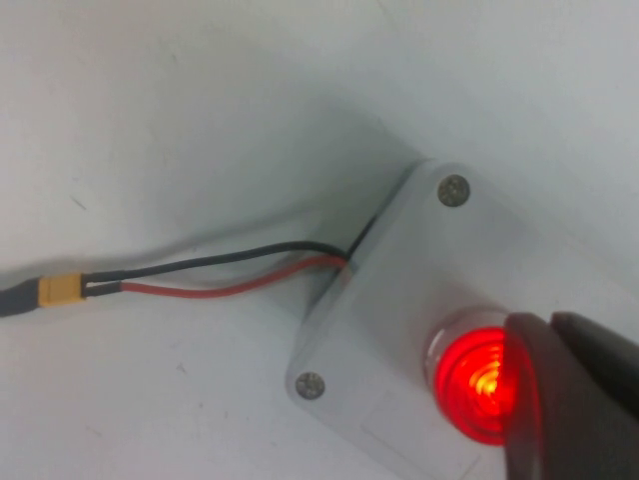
the box seen at (394, 290) distance to camera	14.2 cm
closer one (the yellow connector seen at (60, 290), the glowing button seen at (469, 384))	the glowing button
far object point (365, 195) vs point (565, 364)	point (365, 195)
